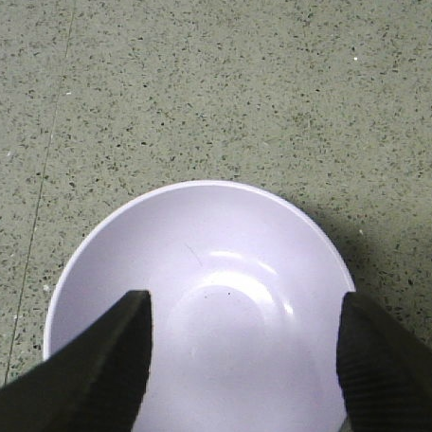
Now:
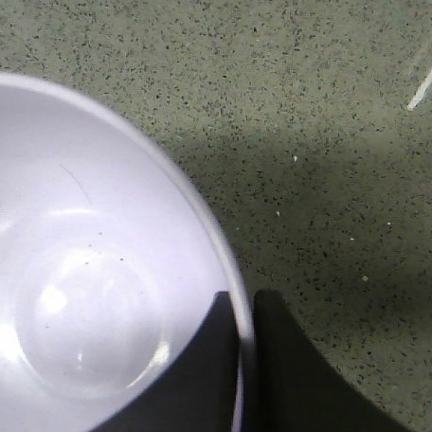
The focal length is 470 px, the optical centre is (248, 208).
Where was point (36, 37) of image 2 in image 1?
[140, 38]
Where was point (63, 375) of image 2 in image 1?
hidden
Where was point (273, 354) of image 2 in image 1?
on the gripper
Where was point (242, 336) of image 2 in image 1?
on the gripper
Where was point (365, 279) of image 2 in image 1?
out of view
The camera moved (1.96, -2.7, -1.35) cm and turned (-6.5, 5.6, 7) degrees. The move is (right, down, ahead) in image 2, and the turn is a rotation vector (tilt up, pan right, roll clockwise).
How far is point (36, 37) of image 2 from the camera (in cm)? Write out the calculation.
Match in image 1: (140, 38)
Lens distortion: small
With the camera's turn undone = (140, 38) rotated by (6.5, -5.6, -7) degrees = (59, -13)
Shift in y = -13 - 37 = -50 px
Pixels from centre = -13 - 208 = -221 px
Depth = (focal length · move down - pixels from centre · move ahead) / shift = (470 · (-2.7) - (-221) · (-1.35)) / (-50) = (-1269 - 298.35) / (-50) = -1567.35 / (-50) = 31.3 cm
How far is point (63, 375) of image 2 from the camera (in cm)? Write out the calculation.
Match in image 1: hidden, so can't triangulate
Depth ≈ 16.3 cm
